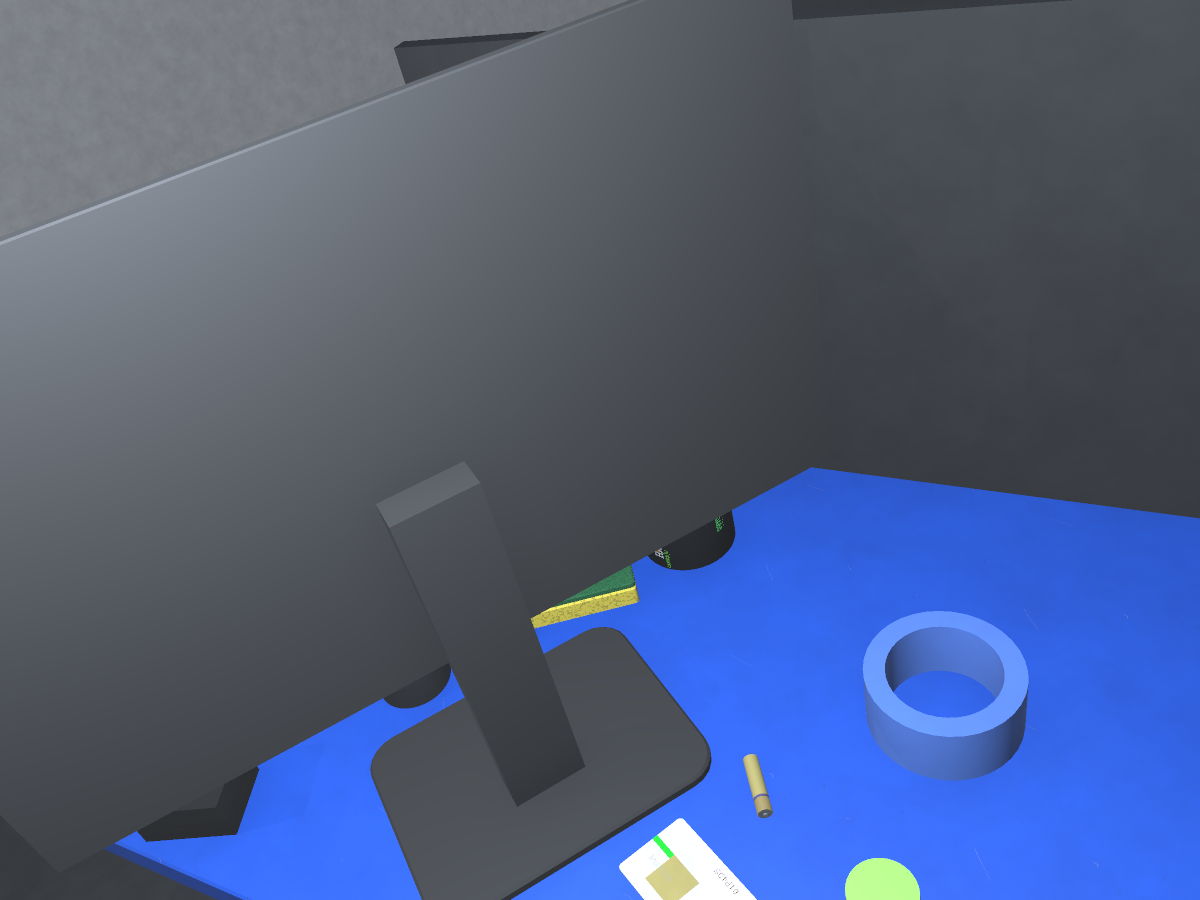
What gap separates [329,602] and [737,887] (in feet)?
1.026

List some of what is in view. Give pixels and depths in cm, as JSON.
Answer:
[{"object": "monitor", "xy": [369, 384], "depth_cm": 54.0}]

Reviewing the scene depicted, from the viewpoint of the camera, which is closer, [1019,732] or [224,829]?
[1019,732]

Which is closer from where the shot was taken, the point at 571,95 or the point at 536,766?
the point at 571,95

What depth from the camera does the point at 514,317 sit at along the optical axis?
0.561 m

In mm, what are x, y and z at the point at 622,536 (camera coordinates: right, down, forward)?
(15, 57, 680)

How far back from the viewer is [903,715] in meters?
0.669

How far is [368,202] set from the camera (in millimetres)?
493

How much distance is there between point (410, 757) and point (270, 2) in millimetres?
3779

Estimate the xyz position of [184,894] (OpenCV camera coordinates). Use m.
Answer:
(-0.707, 0.756, 1.757)

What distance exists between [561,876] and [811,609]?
0.281m

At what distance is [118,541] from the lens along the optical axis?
517 mm

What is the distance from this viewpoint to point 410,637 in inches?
25.05

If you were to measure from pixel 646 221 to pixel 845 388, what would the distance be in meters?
0.644

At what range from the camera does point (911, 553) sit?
84.0 cm

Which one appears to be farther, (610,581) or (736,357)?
(610,581)

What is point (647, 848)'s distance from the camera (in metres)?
0.686

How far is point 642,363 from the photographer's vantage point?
0.618m
